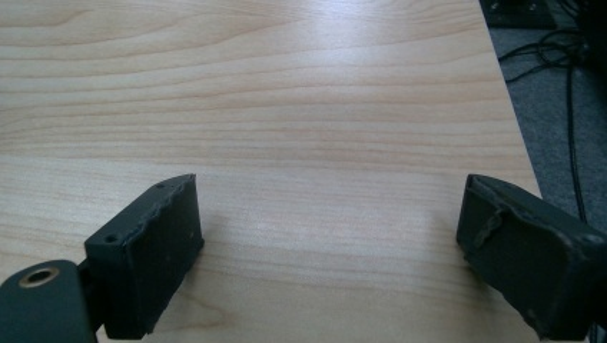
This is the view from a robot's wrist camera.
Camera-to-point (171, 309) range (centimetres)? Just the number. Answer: 9.1
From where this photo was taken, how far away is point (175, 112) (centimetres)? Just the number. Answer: 12.6
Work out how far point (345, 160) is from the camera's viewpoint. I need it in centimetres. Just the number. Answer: 11.5
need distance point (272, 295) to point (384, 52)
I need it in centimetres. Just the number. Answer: 11.3
